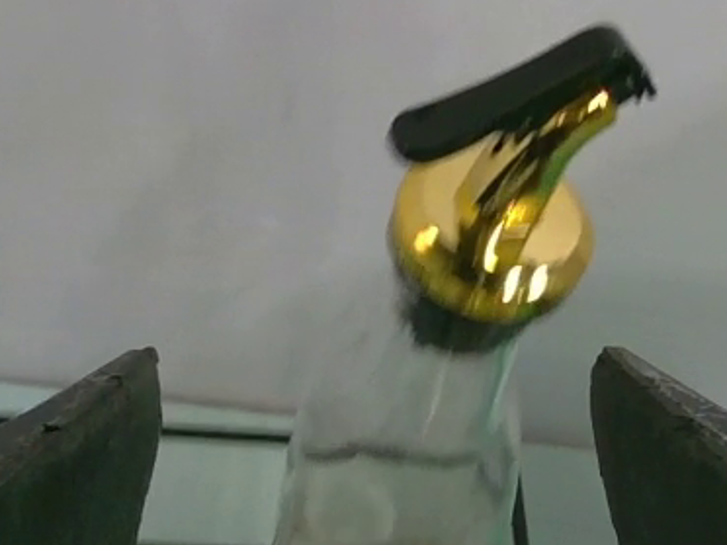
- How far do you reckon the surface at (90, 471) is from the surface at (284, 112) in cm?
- Roughly 27.4 centimeters
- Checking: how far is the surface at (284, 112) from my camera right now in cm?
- Roughly 37.3 centimeters
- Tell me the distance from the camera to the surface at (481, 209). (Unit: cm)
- Roughly 13.3 centimeters
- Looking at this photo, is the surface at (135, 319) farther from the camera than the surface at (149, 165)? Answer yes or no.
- Yes
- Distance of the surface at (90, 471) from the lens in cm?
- Roughly 11.8 centimeters
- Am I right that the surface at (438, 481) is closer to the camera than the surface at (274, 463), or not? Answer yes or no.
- Yes
